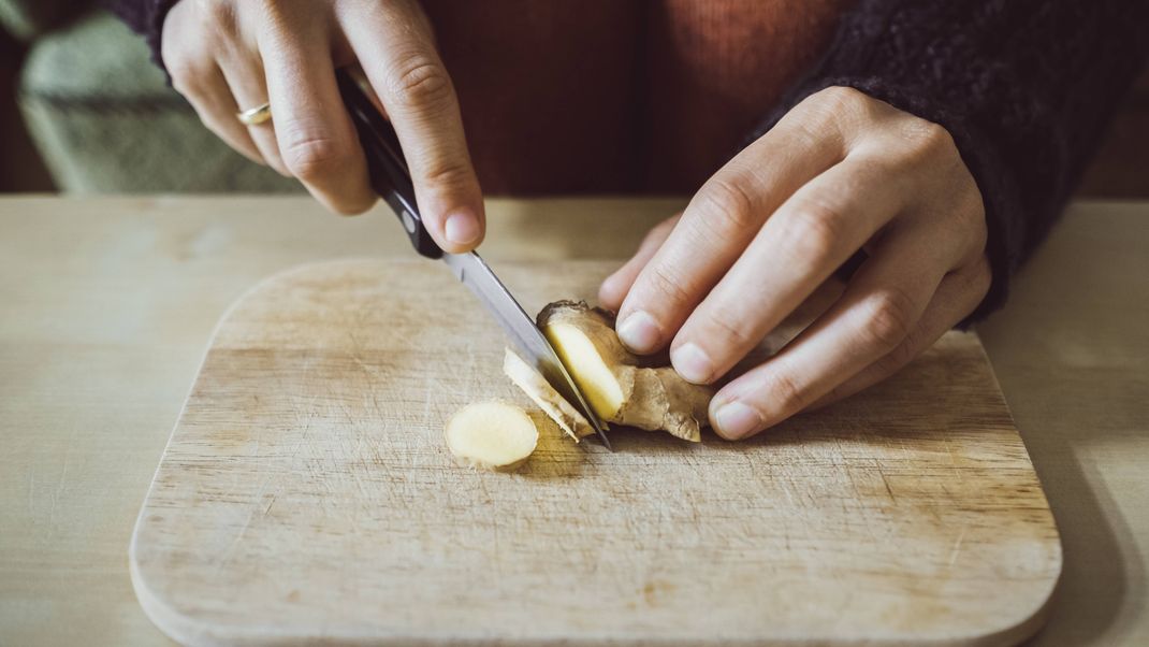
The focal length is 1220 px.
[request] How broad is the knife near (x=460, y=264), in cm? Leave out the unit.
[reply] 1.6
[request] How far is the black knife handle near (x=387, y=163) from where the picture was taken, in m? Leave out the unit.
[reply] 0.410
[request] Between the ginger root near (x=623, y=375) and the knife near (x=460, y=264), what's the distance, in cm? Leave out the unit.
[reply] 7.4
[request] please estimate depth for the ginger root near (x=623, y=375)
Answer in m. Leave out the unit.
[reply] 0.378
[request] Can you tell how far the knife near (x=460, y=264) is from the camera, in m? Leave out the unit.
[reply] 0.414
